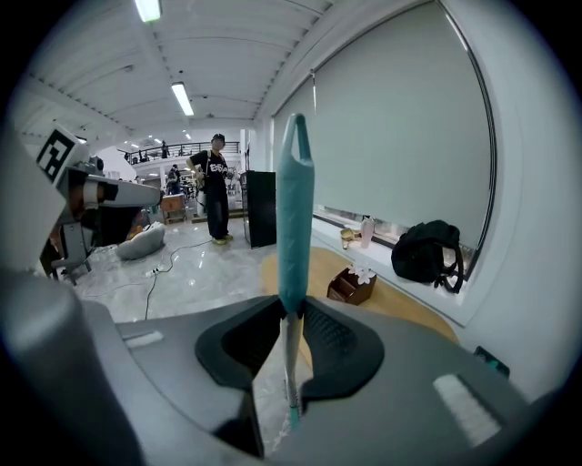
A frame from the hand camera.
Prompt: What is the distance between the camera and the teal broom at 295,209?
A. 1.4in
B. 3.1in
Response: B

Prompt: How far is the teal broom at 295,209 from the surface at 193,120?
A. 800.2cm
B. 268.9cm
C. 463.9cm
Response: C

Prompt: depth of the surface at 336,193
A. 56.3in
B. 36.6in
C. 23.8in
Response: A

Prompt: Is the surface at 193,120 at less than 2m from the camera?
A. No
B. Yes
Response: A

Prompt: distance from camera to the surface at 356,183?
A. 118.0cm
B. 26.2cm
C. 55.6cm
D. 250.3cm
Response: A

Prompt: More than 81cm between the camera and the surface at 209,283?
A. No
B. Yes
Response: B

